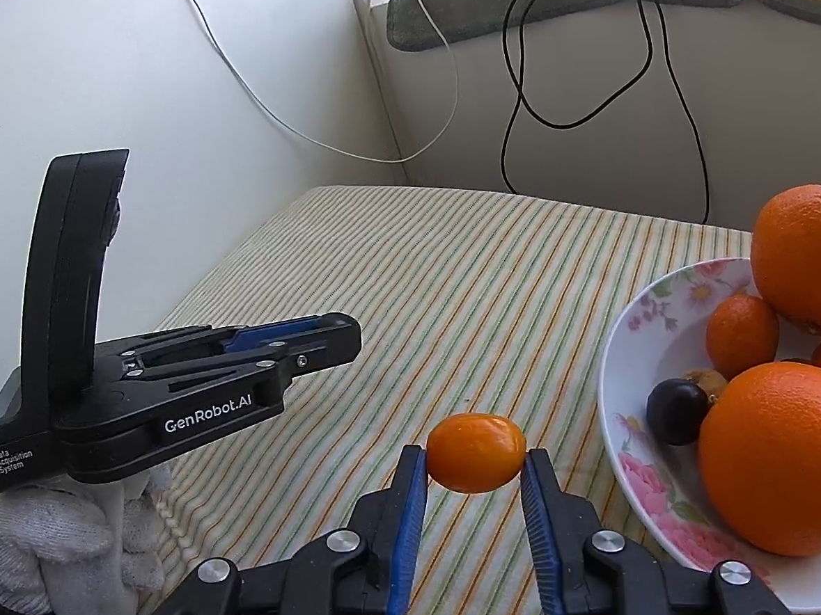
Q: Does the glossy oval kumquat come in narrower than 6.2 cm? Return JSON.
A: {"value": true}
Q: To place the glossy oval kumquat at the floral bowl seen at 634,323, which direction across the image would it travel, left or right? Return JSON.
A: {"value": "right"}
Q: Looking at the floral bowl seen at 634,323, would the glossy oval kumquat have to come closer to the camera or go farther from it to end up there? Return JSON.
A: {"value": "farther"}
Q: The floral bowl seen at 634,323 is the goal: which vertical direction on screen gets the glossy oval kumquat there? Return JSON.
A: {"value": "up"}
